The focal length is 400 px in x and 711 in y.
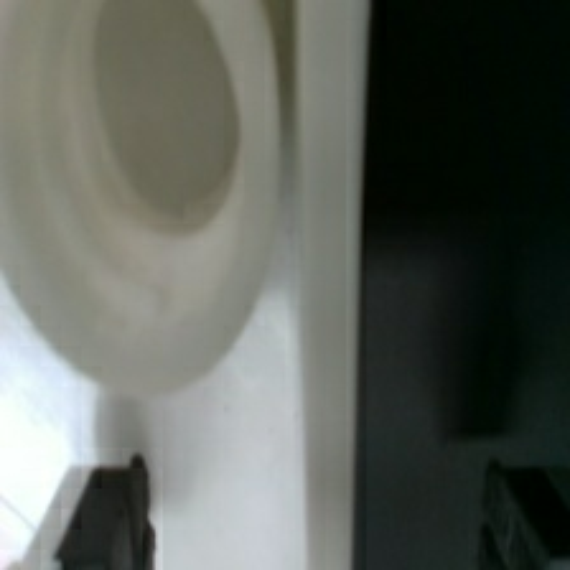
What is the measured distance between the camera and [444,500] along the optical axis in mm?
100

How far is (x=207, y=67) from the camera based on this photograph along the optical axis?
7.4 cm

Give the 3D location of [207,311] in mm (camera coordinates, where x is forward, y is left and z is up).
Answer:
(75, 15, -3)

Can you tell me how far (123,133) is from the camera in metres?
0.077

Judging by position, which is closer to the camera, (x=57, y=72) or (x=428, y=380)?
(x=57, y=72)

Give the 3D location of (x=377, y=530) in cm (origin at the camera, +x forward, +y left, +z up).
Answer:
(10.2, -2.2, -3.6)

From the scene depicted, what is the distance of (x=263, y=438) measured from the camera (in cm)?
9.4

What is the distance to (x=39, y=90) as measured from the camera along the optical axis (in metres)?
0.067

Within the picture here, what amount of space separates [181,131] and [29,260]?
2.9 centimetres

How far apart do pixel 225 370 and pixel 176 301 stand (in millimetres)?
18

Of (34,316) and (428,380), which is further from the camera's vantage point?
(428,380)

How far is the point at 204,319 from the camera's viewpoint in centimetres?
7.5

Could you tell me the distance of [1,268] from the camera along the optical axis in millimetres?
68

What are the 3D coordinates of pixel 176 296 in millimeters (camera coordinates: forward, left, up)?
(76, 21, -2)

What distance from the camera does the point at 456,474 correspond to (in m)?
0.098

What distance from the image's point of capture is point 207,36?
0.073 meters

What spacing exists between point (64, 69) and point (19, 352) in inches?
1.52
